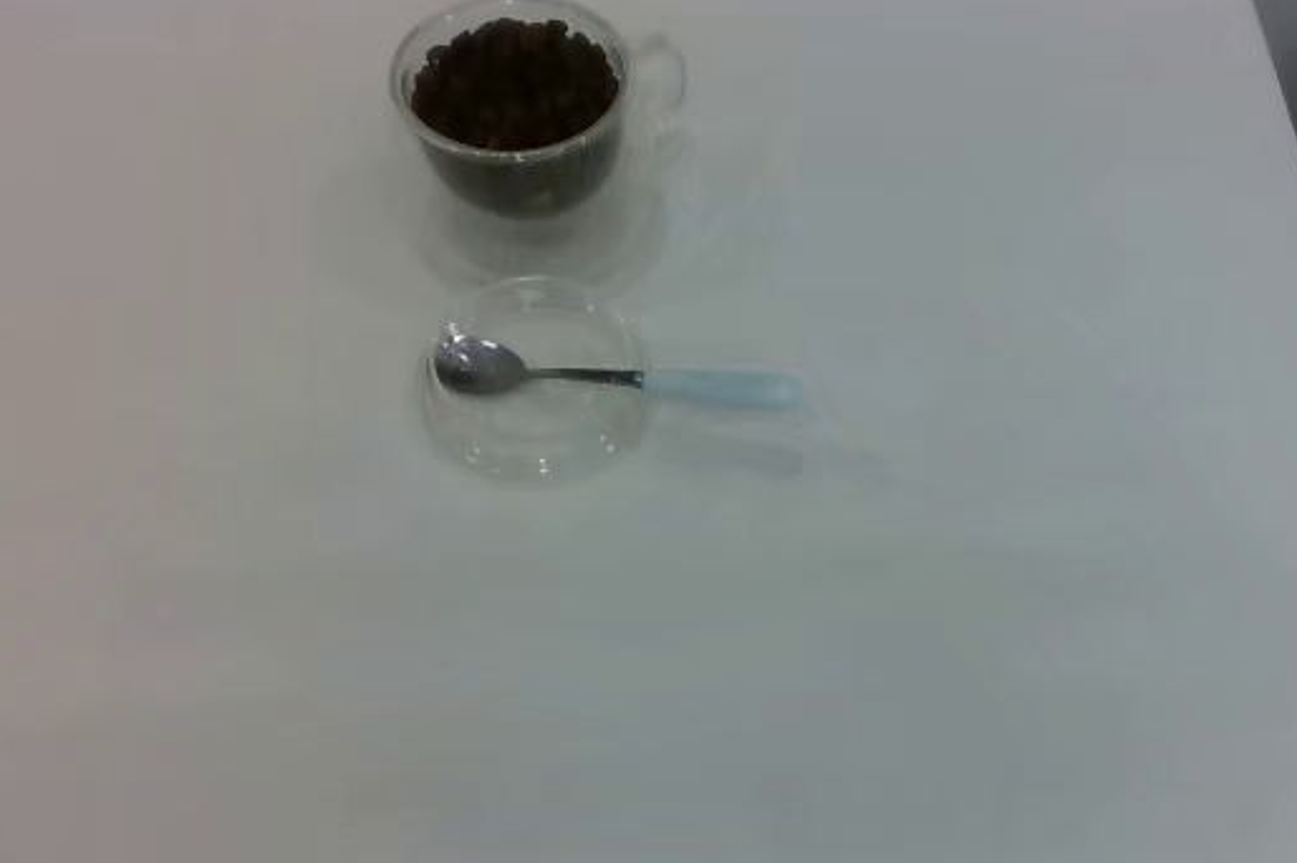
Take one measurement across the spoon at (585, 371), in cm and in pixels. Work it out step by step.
Real size ≈ 13.6 cm
Endpoints: (434, 364), (799, 382)
Apparent size = √((799 - 434)² + (382 - 364)²) = 365 px
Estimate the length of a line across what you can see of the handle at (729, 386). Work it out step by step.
Real size ≈ 6.0 cm
Endpoints: (645, 378), (803, 394)
Apparent size = √((803 - 645)² + (394 - 378)²) = 159 px
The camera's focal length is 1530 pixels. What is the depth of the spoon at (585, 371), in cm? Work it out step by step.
Depth = focal length · real size / apparent size = 1530 · 13.6 / 365 = 57.0 cm
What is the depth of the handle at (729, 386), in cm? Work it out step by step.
Depth = focal length · real size / apparent size = 1530 · 6.0 / 159 = 57.7 cm
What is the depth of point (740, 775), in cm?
49.6
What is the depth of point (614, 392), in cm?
57.3
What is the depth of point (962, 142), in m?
0.645
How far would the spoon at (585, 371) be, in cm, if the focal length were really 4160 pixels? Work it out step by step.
Depth = focal length · real size / apparent size = 4160 · 13.6 / 365 = 155.0 cm
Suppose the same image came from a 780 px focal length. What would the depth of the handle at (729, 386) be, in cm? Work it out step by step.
Depth = focal length · real size / apparent size = 780 · 6.0 / 159 = 29.4 cm
